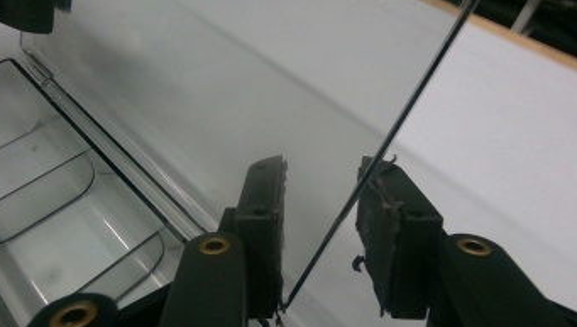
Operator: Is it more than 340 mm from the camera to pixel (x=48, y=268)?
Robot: No.
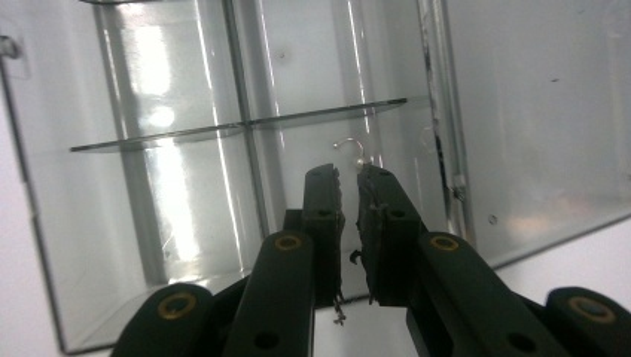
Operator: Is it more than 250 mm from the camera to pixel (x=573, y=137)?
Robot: No.
